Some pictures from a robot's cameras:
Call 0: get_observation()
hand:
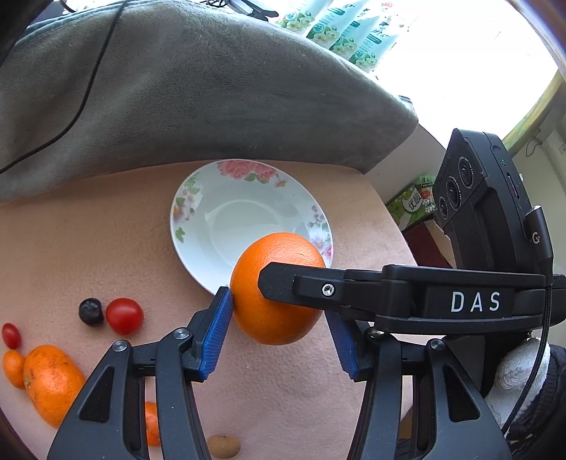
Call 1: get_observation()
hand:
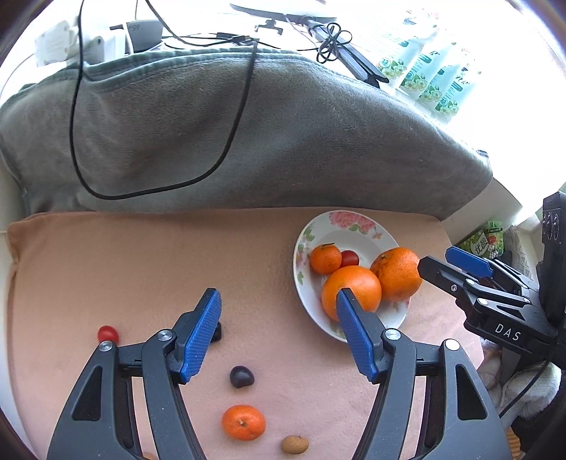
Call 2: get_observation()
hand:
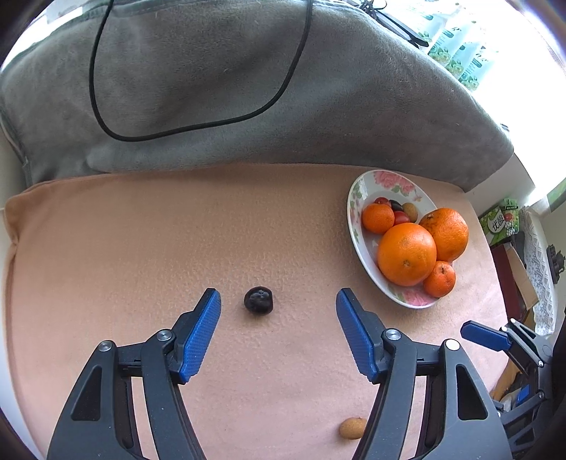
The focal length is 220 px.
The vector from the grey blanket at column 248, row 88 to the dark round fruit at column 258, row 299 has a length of 18.1 centimetres.
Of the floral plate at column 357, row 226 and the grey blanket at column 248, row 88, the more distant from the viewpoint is the floral plate.
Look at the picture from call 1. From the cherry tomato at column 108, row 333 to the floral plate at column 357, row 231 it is 33.8 centimetres.
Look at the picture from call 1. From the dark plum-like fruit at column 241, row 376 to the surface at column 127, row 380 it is 13.3 centimetres.
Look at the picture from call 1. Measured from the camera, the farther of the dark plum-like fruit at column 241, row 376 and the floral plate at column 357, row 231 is the floral plate.
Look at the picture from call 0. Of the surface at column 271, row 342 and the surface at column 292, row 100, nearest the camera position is the surface at column 271, row 342.
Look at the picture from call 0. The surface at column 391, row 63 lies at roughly 83.4 centimetres from the camera.
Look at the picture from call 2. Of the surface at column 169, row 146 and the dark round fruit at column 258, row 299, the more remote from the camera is the surface at column 169, row 146.
